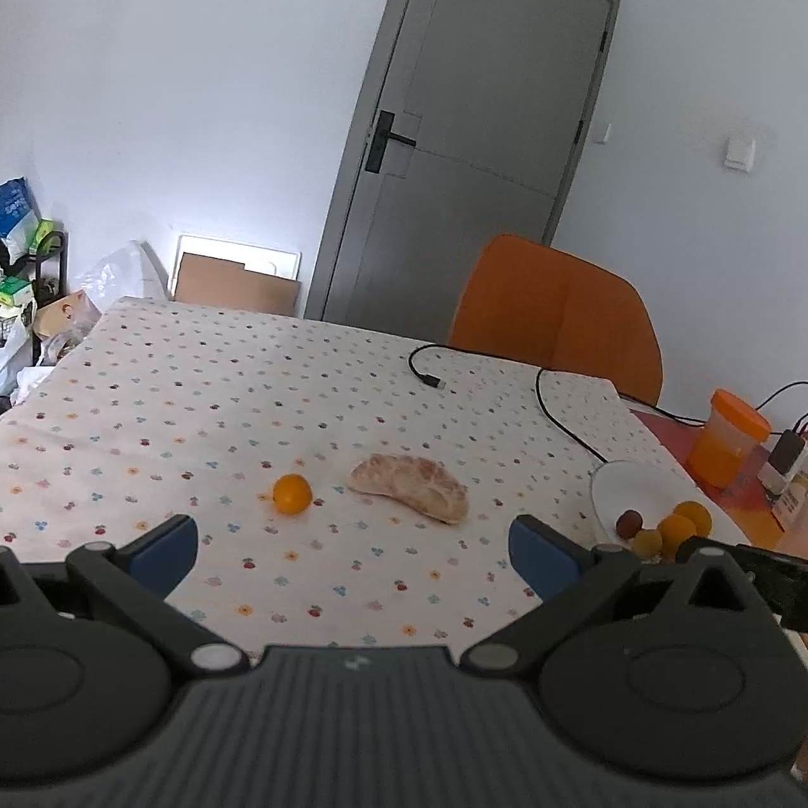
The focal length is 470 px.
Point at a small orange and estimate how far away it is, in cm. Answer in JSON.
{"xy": [291, 493], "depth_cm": 29.0}
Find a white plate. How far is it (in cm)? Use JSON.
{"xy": [614, 483], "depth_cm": 37.2}
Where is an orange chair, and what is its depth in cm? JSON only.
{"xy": [558, 313], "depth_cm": 84.2}
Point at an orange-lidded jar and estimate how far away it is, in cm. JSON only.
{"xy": [728, 437], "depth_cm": 47.4}
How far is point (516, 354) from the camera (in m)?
0.816
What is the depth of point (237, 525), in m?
0.277
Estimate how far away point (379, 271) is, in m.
1.765
